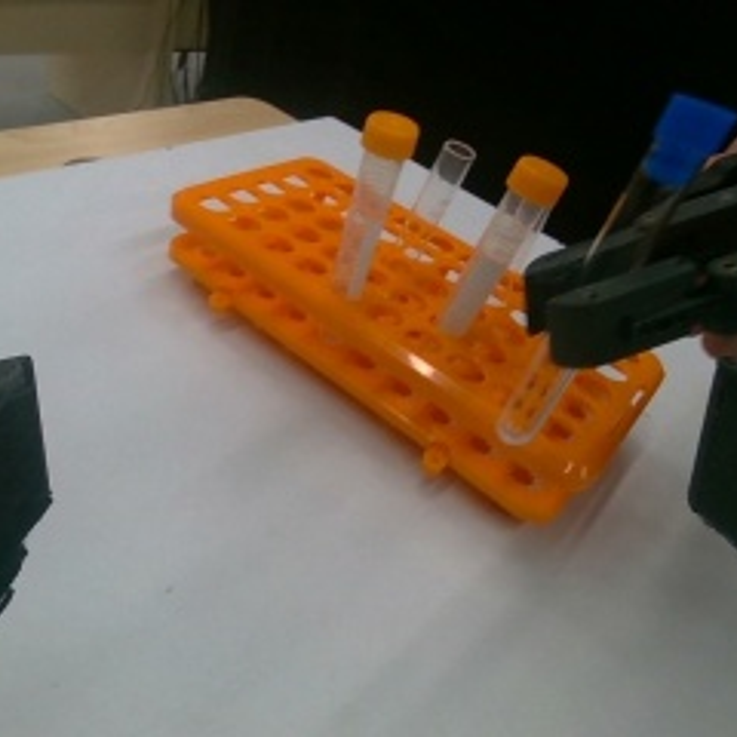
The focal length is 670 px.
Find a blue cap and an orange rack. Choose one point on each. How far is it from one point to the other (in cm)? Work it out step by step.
Blue cap: pixel (692, 127), depth ≈ 17.8 cm
Orange rack: pixel (431, 379), depth ≈ 28.2 cm
Offset in the image plane ≈ 8.5 cm
Depth offset = 28.2 - 17.8 = 10.4 cm
Total distance = √(offset in the image plane² + depth offset²) = √(8.5² + 10.4²) = 13.4 cm
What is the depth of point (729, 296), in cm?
17.6
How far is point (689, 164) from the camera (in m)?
0.184
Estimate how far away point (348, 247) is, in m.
0.292
